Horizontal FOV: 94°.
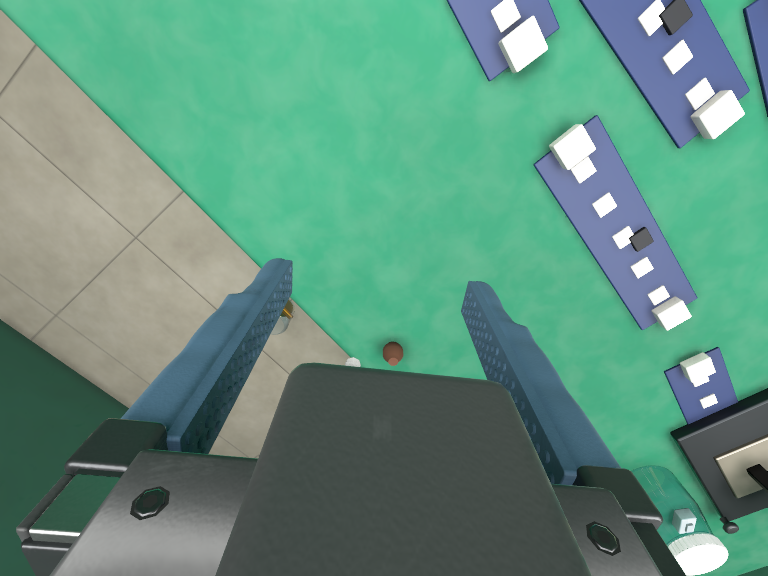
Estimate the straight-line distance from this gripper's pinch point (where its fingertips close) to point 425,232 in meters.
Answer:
0.298

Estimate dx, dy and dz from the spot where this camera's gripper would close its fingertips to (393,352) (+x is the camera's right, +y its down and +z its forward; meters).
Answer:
(0.015, 0.091, 0.333)

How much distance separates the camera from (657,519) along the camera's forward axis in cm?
6.9

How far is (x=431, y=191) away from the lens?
1.416ft

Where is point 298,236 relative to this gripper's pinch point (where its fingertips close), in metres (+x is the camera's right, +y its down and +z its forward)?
(-0.107, -0.065, 0.287)

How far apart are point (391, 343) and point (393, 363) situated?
2.9 centimetres

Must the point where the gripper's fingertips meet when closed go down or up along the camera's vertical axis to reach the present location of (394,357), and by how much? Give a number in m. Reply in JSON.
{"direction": "down", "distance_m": 0.097}

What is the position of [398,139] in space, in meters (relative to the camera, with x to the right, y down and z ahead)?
(0.016, -0.169, 0.406)

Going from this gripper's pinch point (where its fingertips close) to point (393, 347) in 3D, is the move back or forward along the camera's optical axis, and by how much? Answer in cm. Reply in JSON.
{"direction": "forward", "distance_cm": 33.7}

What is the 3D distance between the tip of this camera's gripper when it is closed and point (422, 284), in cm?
32.1

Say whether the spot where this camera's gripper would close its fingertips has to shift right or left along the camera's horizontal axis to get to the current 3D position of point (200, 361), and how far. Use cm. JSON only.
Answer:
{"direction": "left", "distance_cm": 4.6}

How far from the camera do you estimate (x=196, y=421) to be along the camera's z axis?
0.262ft

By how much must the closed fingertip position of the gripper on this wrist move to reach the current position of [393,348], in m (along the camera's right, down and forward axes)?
(0.015, 0.086, 0.336)

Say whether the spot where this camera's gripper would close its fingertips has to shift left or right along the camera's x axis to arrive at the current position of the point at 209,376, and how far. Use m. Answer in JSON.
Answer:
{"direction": "left", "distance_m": 0.042}

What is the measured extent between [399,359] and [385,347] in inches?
1.04

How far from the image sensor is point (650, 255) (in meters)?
0.463

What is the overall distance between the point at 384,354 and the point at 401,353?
2.4cm

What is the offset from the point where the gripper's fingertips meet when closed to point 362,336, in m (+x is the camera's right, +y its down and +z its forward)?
(-0.029, 0.071, 0.352)

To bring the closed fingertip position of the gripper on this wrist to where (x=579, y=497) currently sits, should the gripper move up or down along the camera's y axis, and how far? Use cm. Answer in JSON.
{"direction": "down", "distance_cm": 3.6}

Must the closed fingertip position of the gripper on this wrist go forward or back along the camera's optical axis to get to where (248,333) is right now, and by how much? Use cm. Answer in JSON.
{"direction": "back", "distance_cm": 5.9}
